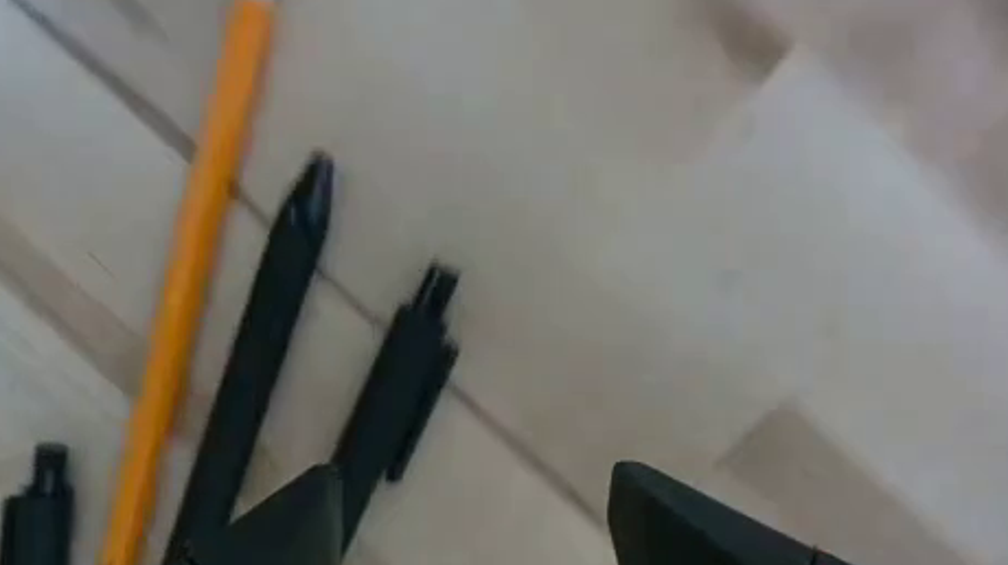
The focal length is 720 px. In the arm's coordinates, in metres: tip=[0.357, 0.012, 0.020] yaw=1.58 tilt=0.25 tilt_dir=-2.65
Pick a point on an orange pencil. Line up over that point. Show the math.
Orange pencil: pixel (176, 329)
Going straight down, the gripper lands at: (499, 454)
Offset right in the image ≈ -0.065 m
Offset up in the image ≈ 0.026 m
Image right, in the arm's axes = (cos(yaw), sin(yaw)) = (cos(1.58), sin(1.58)) = (-0.009, 1.000)
Image up, in the arm's axes = (-sin(yaw), cos(yaw)) = (-1.000, -0.009)
Move = offset right × image right + offset up × image up = -0.065 × (-0.009, 1.000) + 0.026 × (-1.000, -0.009) = (-0.025, -0.065) m
Goal = tip + move = (0.357, 0.012) + (-0.025, -0.065) = (0.332, -0.053) m
Distance to move = √((-0.025)² + (-0.065)²) = 0.070 m
Already lined up (within 0.02 m)? 0.070 ≥ 0.02, so no
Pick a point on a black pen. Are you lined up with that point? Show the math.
Black pen: pixel (303, 217)
Going straight down, the gripper lands at: (499, 454)
Offset right in the image ≈ -0.038 m
Offset up in the image ≈ 0.046 m
Image right, in the arm's axes = (cos(yaw), sin(yaw)) = (cos(1.58), sin(1.58)) = (-0.009, 1.000)
Image up, in the arm's axes = (-sin(yaw), cos(yaw)) = (-1.000, -0.009)
Move = offset right × image right + offset up × image up = -0.038 × (-0.009, 1.000) + 0.046 × (-1.000, -0.009) = (-0.046, -0.038) m
Goal = tip + move = (0.357, 0.012) + (-0.046, -0.038) = (0.311, -0.026) m
Distance to move = √((-0.046)² + (-0.038)²) = 0.060 m
Lined up (within 0.02 m)? 0.060 ≥ 0.02, so no
